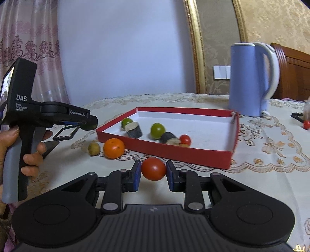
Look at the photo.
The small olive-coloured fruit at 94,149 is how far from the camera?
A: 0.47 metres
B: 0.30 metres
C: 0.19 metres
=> B
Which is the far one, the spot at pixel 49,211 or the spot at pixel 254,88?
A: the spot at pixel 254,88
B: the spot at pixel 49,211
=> A
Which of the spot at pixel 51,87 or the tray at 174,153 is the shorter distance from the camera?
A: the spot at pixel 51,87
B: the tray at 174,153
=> B
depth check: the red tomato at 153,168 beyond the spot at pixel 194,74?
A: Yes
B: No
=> B
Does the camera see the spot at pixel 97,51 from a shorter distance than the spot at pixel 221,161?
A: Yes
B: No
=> B
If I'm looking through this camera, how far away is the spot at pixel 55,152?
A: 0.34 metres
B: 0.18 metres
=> A
